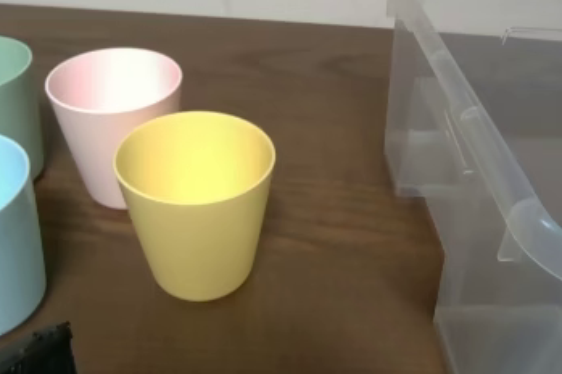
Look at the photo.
Question: Find the depth of the yellow cup located at (194, 160).
Answer: 29.8 centimetres.

Question: how long is the thing, the yellow cup located at (194, 160)
Answer: 10.0 centimetres.

Question: Teleop here, how wide is the yellow cup located at (194, 160) so I can set the jaws?
Answer: 6.8 centimetres.

